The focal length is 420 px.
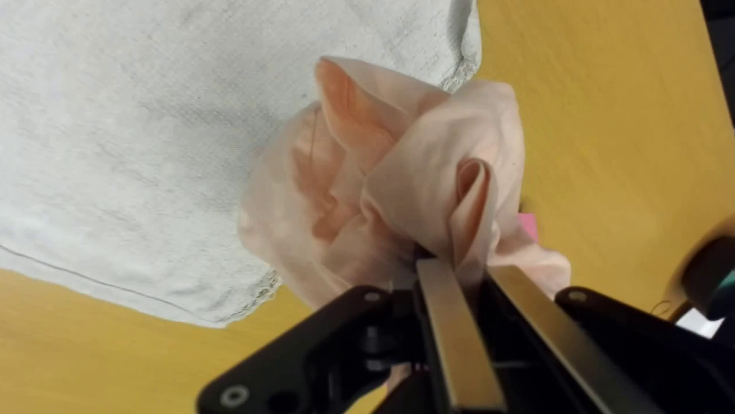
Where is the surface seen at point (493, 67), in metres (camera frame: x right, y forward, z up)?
(0.117, 0.394, 0.129)

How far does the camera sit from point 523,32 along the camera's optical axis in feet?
1.270

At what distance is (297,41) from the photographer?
1.017 ft

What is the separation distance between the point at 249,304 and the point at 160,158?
0.170 metres

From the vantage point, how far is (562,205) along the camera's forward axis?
0.531 meters

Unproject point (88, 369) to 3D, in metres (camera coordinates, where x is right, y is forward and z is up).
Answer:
(-0.251, 0.382, -0.146)

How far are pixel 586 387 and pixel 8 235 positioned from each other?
36.8cm

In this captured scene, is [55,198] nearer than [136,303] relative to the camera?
Yes

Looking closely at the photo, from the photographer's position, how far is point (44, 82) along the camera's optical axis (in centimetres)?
26.2

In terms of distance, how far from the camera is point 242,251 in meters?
0.382

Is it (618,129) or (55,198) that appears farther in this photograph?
(618,129)

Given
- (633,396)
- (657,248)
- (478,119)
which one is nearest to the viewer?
(633,396)

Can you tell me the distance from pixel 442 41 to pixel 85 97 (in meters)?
0.269

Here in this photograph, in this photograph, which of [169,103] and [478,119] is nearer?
[478,119]

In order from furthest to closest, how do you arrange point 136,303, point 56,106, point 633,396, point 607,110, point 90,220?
1. point 607,110
2. point 136,303
3. point 90,220
4. point 56,106
5. point 633,396

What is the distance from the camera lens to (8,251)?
0.306 meters

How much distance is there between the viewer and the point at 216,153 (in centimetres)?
32.7

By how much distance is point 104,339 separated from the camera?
0.375m

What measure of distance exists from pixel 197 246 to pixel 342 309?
0.287 m

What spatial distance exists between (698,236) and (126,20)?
33.22 inches

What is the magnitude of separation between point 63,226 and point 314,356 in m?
0.303

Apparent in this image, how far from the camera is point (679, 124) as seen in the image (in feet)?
1.770

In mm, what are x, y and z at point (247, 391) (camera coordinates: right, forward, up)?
(-23, 82, -36)
